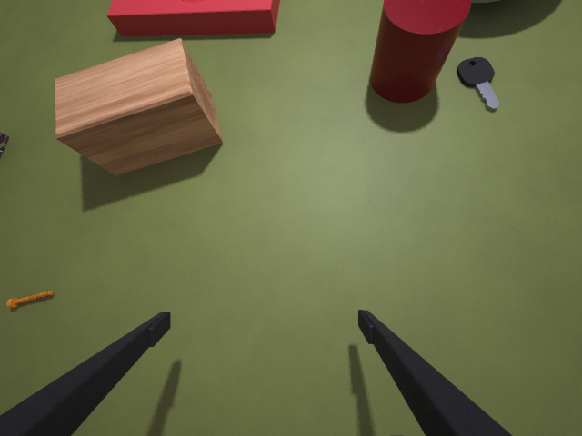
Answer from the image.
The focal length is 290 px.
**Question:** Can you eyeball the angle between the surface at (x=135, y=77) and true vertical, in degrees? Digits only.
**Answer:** 90

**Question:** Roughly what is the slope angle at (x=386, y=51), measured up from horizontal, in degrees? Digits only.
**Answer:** 90

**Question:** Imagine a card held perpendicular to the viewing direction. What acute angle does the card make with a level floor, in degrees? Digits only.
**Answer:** 18

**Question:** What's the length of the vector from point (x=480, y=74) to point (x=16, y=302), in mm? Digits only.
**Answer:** 328

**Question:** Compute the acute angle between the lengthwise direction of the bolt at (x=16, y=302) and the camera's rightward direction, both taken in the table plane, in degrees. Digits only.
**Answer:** 13

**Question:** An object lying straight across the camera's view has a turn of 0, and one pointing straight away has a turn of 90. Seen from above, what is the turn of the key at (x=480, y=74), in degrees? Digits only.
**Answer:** 78

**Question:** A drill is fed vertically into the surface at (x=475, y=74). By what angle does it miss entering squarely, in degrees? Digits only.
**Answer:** 0

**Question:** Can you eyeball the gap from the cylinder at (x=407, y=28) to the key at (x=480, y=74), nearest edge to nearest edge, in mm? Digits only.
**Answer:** 14

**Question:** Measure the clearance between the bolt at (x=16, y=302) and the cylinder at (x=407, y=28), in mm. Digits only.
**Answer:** 245

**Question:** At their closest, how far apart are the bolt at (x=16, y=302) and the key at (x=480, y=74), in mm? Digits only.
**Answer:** 295

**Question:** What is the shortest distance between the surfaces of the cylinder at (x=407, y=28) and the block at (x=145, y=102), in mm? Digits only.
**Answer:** 109

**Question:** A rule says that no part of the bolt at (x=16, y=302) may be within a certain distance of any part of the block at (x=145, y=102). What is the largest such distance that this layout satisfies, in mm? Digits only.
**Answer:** 82

